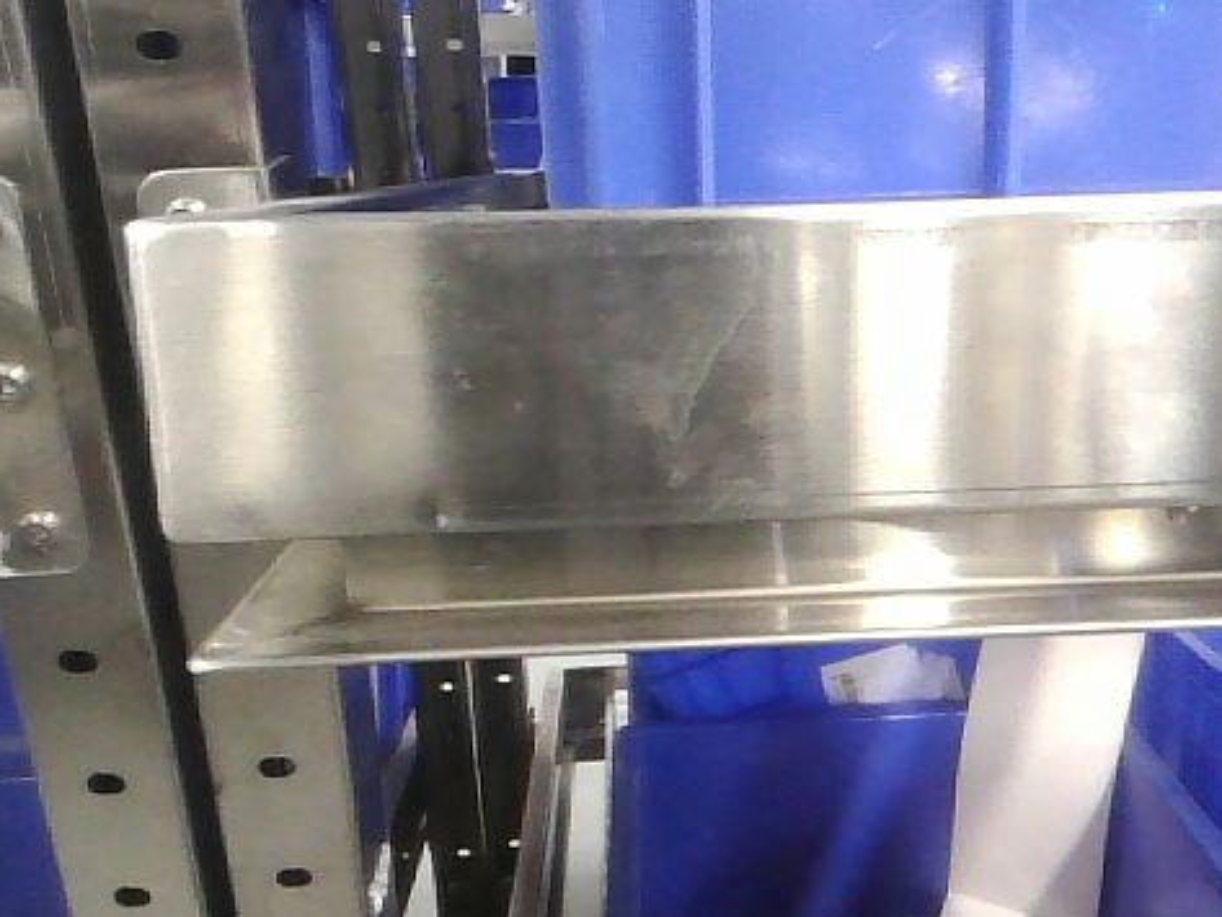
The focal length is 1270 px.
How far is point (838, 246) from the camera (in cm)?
27.1
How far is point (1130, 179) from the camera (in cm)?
28.5
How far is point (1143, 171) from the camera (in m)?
0.284
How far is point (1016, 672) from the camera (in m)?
0.883
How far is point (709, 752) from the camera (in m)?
0.903
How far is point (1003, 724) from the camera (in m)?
0.881
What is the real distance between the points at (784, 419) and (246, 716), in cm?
26.4
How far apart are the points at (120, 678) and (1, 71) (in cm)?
19.7
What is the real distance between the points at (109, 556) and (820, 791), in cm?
59.6
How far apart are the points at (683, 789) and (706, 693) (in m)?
0.074
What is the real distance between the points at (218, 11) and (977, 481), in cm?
25.5
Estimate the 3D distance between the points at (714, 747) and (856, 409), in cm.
65.3
